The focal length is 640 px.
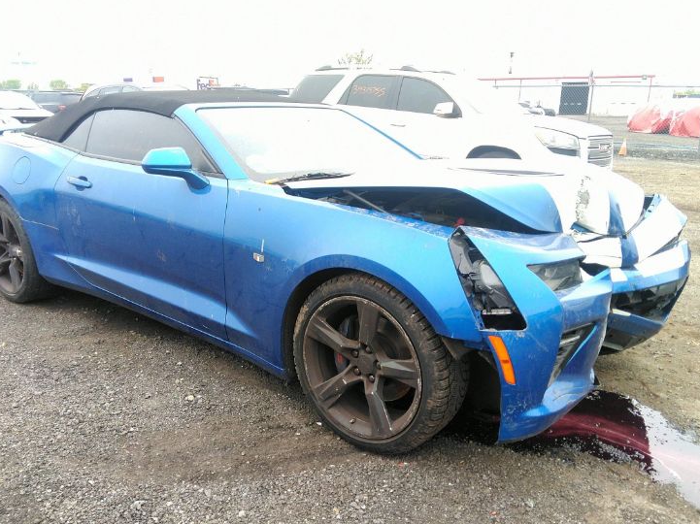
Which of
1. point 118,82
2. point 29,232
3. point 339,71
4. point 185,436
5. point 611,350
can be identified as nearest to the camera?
point 185,436

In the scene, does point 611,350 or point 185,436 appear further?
point 611,350

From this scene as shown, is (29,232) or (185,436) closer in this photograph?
(185,436)

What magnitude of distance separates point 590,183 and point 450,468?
66.1 inches

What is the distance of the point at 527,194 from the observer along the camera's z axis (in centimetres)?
271

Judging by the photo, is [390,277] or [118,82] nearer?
[390,277]

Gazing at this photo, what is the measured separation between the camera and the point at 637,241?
10.6 feet

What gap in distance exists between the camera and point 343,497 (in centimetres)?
244

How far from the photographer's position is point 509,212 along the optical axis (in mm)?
2621

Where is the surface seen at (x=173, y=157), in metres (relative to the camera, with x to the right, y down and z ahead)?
(-0.85, -0.50, 3.07)

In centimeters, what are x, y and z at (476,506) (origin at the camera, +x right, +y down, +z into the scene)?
(48, 92, 240)

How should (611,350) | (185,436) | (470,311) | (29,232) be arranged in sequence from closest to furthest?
1. (470,311)
2. (185,436)
3. (611,350)
4. (29,232)

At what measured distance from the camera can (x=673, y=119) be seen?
22.4 meters

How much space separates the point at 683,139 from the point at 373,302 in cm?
2152

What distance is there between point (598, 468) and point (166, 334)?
8.66 feet

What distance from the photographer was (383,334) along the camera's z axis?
8.60 feet

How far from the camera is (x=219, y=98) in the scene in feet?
12.5

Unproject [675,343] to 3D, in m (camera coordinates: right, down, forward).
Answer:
(2.03, 0.51, 3.99)

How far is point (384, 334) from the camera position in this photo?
8.59 feet

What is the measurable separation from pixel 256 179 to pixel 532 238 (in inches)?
53.0

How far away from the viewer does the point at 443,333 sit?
7.75 ft

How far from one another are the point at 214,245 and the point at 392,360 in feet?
3.59

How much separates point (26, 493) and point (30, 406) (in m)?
0.77
